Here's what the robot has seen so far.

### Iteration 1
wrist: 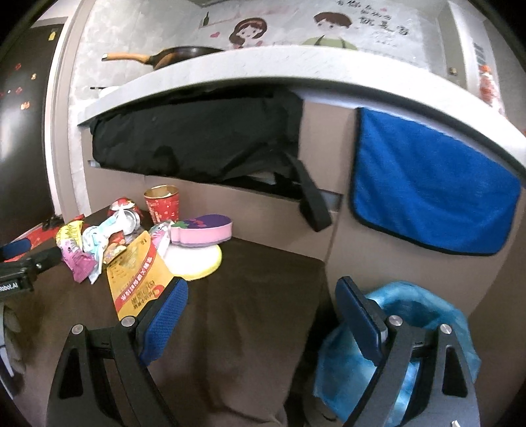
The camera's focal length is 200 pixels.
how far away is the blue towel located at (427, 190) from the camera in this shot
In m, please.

0.213 meters, roughly.

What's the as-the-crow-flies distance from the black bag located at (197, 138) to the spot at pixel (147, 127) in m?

Close to 0.148 meters.


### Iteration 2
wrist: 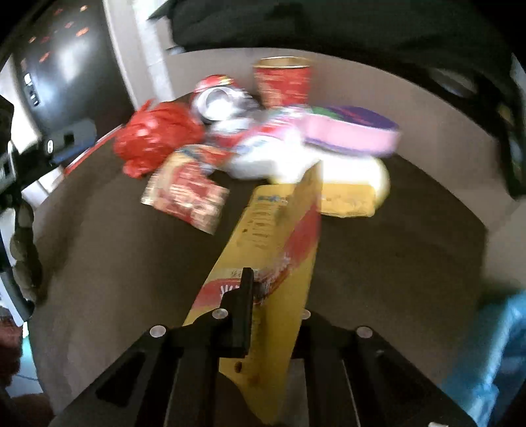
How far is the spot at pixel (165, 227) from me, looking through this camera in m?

The depth is 0.162 meters.

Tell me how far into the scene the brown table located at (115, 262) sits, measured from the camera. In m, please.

0.145 meters, roughly.

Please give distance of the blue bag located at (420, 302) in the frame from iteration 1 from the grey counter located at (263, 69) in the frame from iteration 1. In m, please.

The distance is about 0.446 meters.

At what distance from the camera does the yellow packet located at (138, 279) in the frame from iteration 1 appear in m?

I'd estimate 0.234 meters.

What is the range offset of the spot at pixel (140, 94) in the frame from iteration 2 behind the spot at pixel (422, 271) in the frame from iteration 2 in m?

0.414 meters farther.

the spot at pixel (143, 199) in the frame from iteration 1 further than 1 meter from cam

No.

